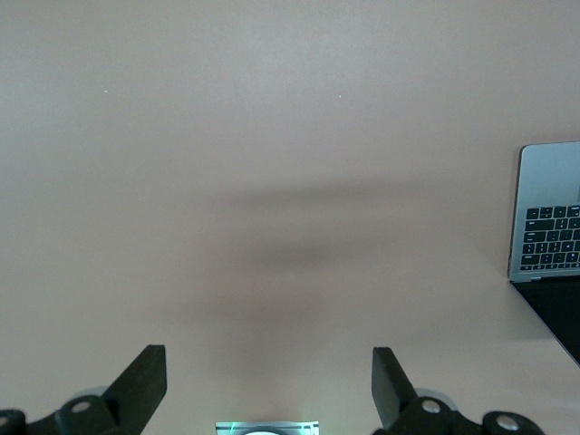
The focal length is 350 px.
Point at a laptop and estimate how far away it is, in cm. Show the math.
Pixel: (545, 257)
Edge pixels: (544, 144), (544, 322)
Span in pixels = 322 − 144 = 178 px
Physical span ≈ 24.5 cm
Depth = focal length × physical span / span in pixels = 350 × 24.5 / 178 = 48.2 cm
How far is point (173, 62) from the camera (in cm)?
47.4
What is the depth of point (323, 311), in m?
0.577
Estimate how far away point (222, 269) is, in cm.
56.2
